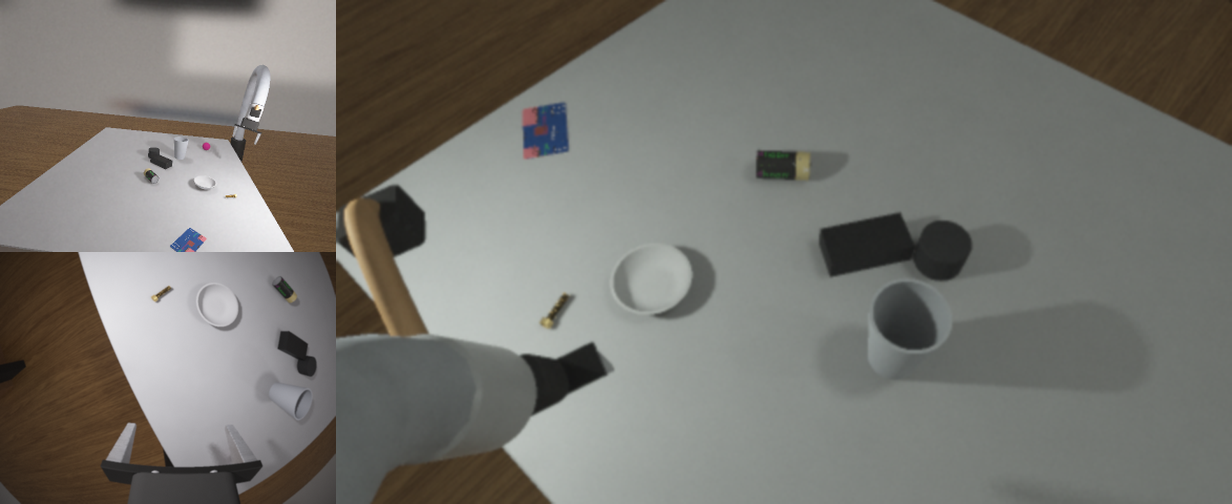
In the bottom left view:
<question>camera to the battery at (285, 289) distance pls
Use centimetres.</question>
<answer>24.0</answer>
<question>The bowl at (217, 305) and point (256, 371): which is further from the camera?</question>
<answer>point (256, 371)</answer>
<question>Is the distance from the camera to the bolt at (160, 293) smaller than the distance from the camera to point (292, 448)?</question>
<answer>yes</answer>
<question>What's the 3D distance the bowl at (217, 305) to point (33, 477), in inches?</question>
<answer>114.0</answer>
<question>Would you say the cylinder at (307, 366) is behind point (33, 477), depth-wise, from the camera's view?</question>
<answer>no</answer>
